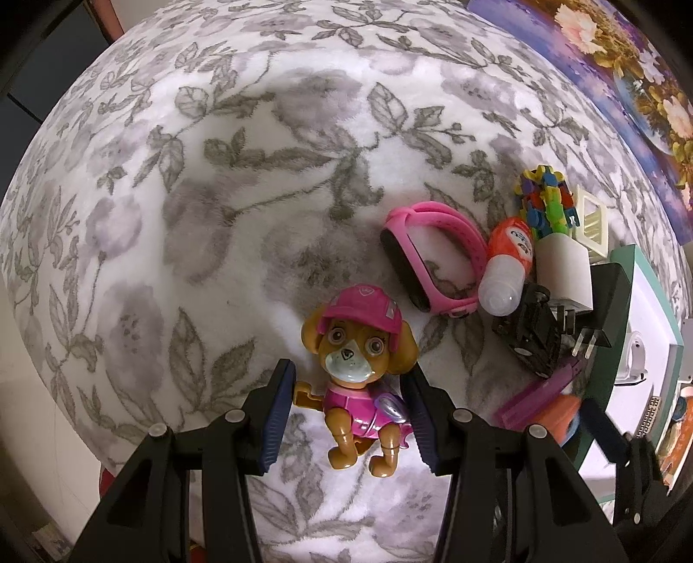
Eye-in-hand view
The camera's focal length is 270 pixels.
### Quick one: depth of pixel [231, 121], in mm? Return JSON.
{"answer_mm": 133}

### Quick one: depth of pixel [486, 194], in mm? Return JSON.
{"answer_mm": 141}

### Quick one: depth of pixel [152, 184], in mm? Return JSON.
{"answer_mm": 126}

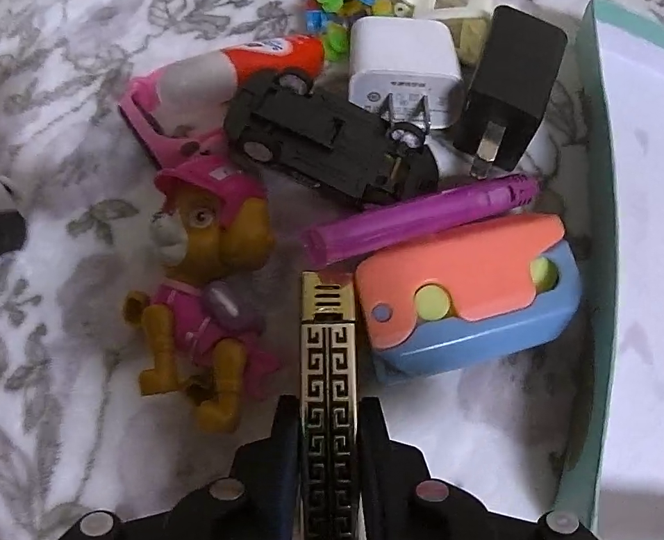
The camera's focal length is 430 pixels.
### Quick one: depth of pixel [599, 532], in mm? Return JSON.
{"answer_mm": 102}

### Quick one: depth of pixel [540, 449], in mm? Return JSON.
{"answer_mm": 117}

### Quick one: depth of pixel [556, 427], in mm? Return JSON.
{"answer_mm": 119}

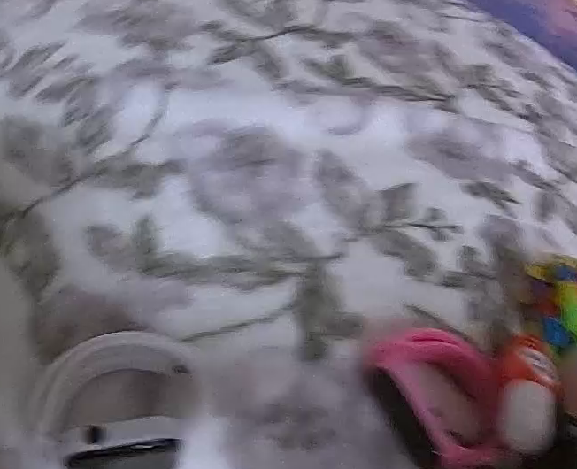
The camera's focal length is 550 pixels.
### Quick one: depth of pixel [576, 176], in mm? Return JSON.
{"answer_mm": 337}

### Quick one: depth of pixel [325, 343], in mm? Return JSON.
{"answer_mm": 210}

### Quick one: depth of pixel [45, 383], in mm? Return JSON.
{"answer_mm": 170}

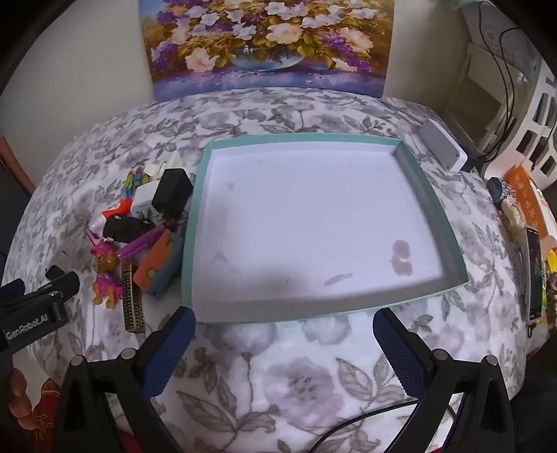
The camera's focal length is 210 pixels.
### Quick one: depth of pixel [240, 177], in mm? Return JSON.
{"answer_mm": 261}

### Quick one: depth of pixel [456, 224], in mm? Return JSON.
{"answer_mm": 233}

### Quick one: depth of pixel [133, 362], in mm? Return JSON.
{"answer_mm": 57}

